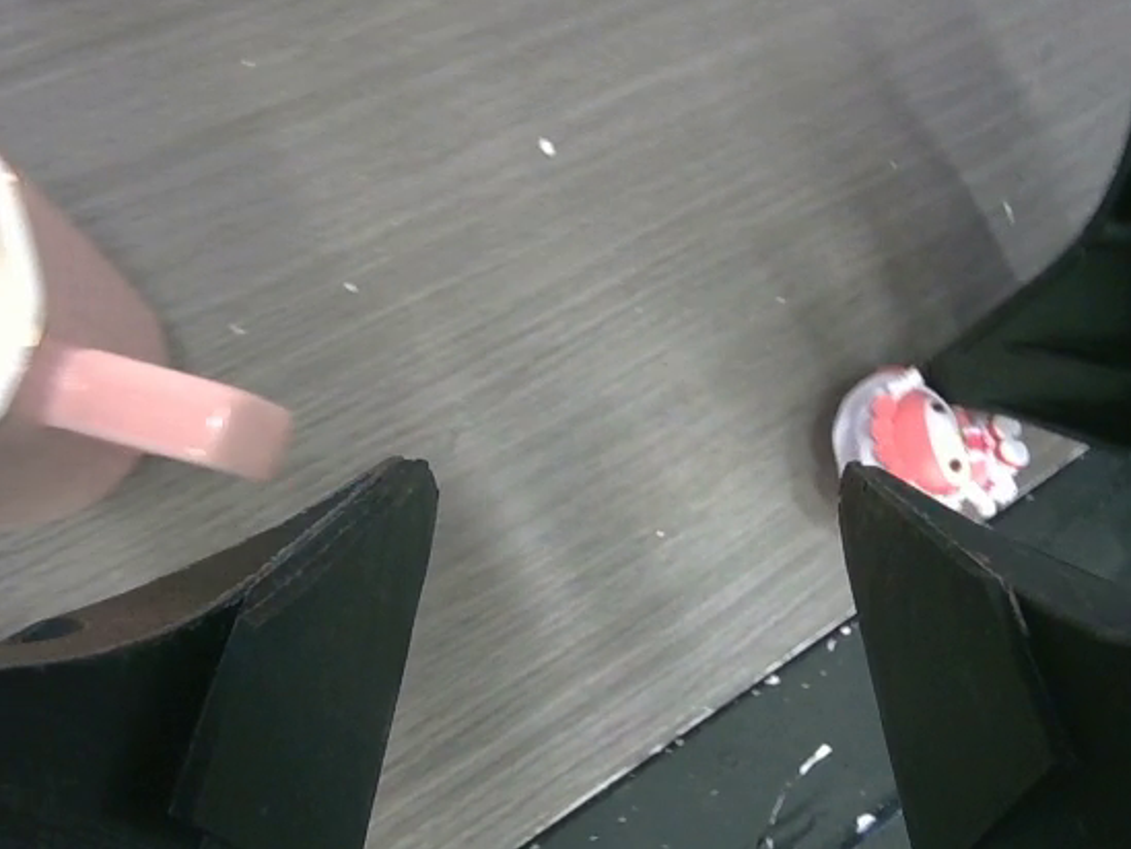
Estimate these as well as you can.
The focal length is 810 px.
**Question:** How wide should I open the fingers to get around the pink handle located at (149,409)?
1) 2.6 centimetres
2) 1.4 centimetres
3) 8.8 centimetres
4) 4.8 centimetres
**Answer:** 2) 1.4 centimetres

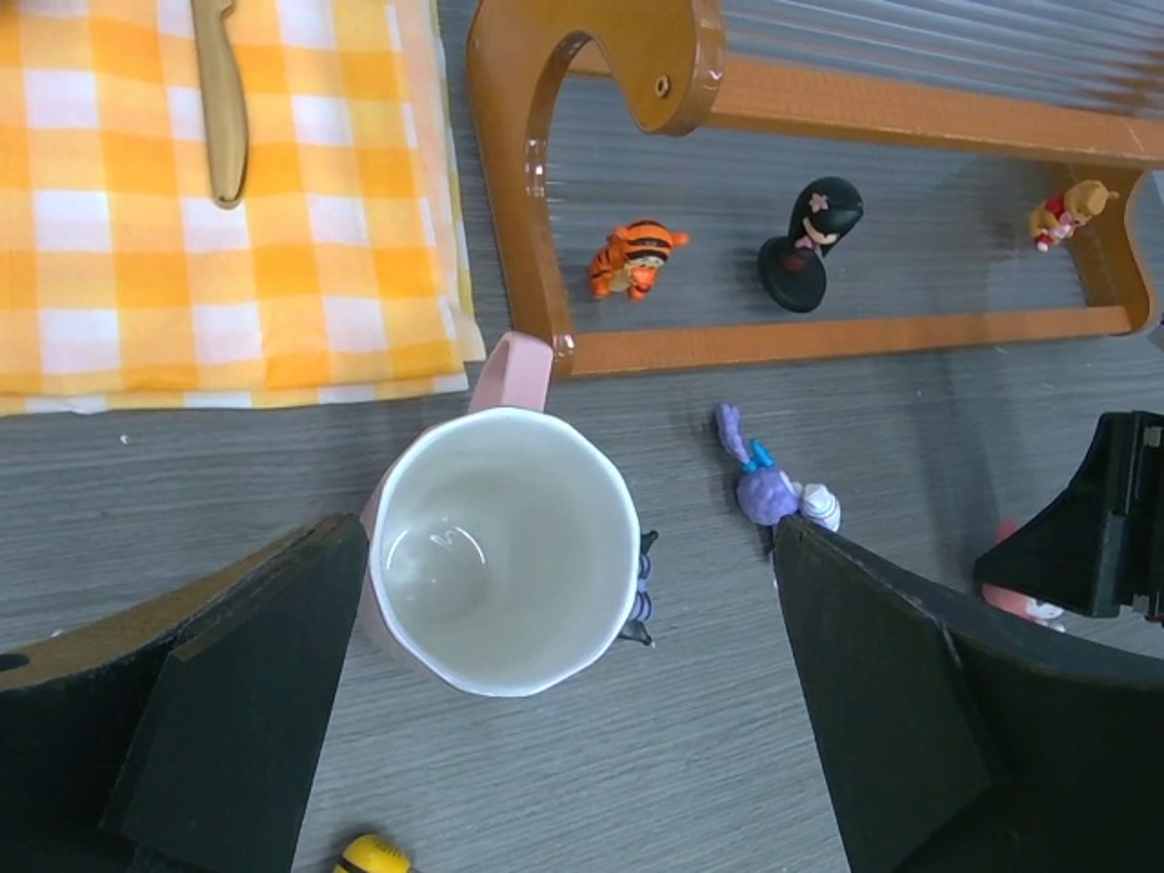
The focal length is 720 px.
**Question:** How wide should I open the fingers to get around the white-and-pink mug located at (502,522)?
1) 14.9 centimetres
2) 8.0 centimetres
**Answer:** 2) 8.0 centimetres

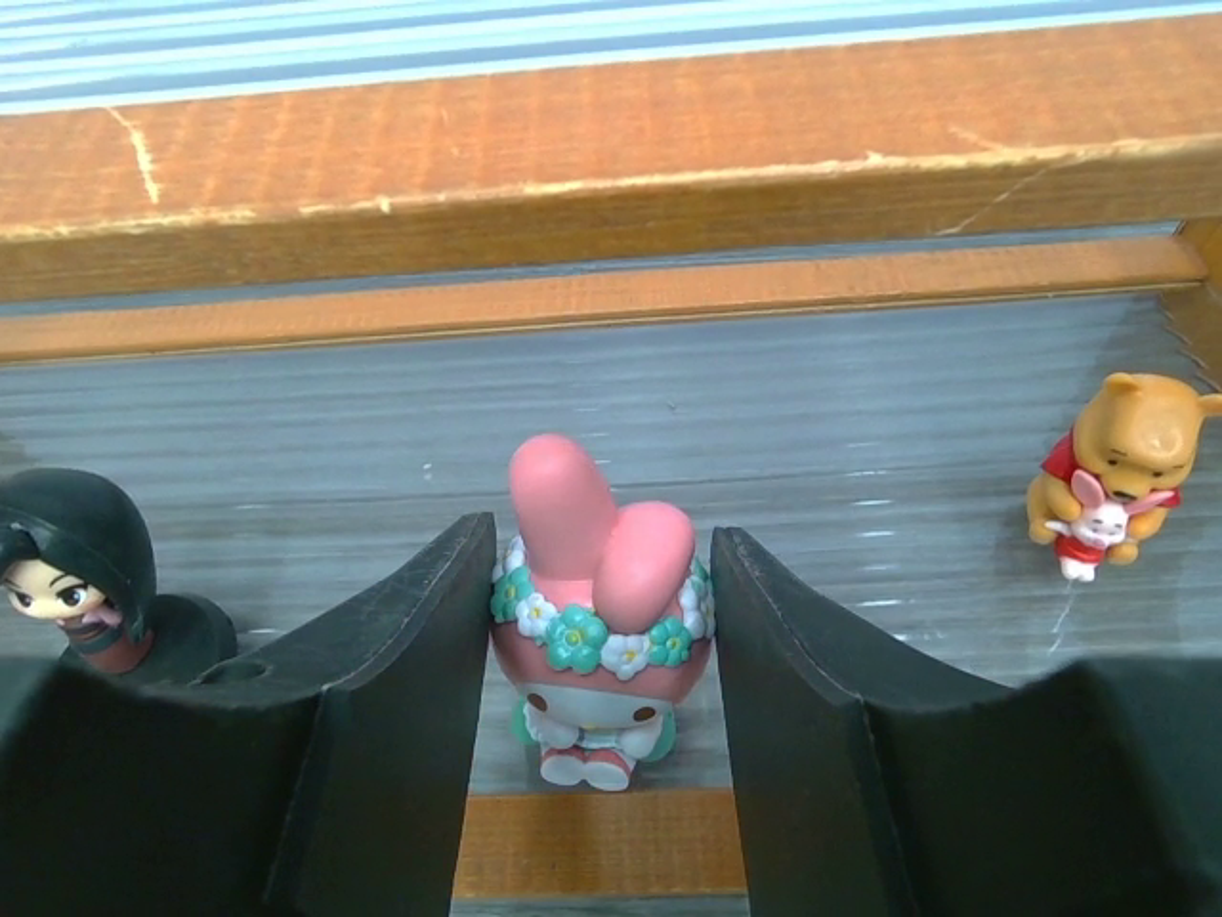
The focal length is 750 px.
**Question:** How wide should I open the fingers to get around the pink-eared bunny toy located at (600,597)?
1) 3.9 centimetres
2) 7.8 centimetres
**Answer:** 1) 3.9 centimetres

